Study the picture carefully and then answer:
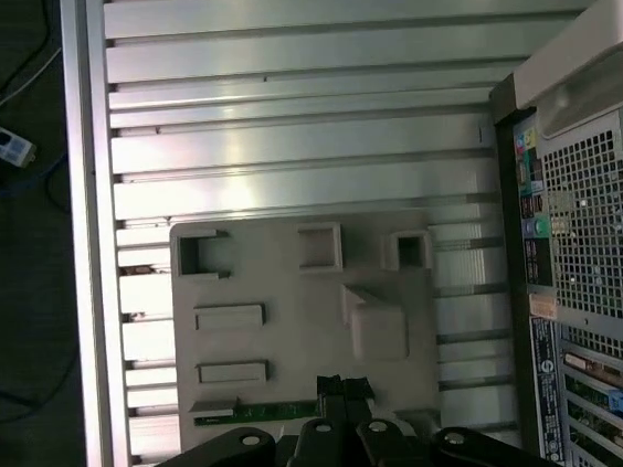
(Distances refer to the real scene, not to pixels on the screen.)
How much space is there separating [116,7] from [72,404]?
1153 mm

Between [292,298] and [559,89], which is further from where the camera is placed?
[292,298]

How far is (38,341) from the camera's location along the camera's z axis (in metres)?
1.190

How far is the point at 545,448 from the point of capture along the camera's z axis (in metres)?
0.354

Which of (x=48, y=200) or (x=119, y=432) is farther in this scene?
(x=48, y=200)

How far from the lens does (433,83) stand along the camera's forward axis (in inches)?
14.95

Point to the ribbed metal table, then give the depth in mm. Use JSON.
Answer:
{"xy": [296, 114], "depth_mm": 378}

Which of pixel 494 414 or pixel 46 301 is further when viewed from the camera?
pixel 46 301

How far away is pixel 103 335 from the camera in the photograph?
373 millimetres

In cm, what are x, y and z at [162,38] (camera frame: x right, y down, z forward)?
(-13.0, -17.1, 37.9)

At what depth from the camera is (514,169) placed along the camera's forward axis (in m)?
0.357

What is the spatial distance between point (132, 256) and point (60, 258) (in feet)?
3.227

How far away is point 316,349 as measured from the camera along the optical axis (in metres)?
0.364

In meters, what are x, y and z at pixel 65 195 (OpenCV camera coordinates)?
(-0.677, -0.104, 1.202)

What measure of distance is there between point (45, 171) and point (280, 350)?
113.1 cm

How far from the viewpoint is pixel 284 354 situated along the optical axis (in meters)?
0.363

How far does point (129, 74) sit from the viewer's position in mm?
376

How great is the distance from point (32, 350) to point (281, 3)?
121.0 cm
